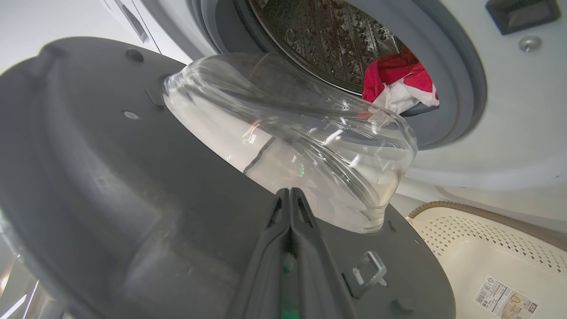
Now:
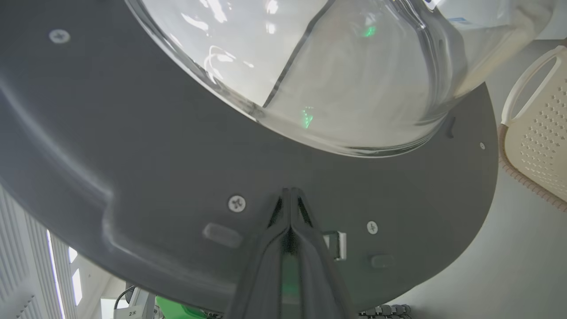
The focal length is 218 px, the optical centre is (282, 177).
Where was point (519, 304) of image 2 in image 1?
out of view
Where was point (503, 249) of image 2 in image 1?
out of view
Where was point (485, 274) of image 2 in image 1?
out of view
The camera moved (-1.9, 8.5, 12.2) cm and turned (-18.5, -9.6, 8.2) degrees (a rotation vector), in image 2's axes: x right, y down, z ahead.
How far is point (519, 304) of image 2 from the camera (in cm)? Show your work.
Same point in image 1: out of view, so can't triangulate
Estimated depth ≈ 36.9 cm
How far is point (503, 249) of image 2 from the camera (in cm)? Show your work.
Same point in image 1: out of view, so can't triangulate
Estimated depth ≈ 41.9 cm
